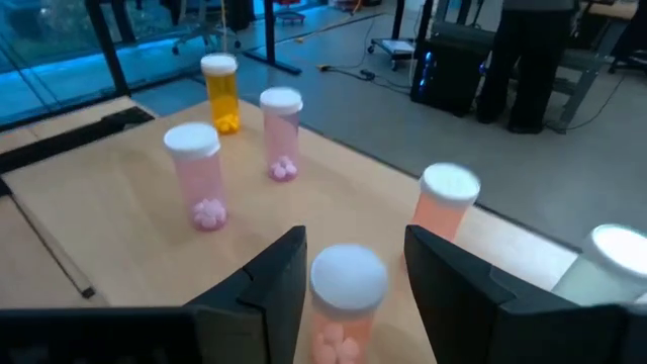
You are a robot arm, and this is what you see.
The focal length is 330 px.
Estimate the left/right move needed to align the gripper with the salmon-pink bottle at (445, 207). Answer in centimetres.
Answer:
4.1 centimetres to the right, approximately.
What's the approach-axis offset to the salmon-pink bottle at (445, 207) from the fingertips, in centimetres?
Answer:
Still 3.6 centimetres.
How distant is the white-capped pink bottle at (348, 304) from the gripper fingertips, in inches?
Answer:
Looks like 0.9 inches.
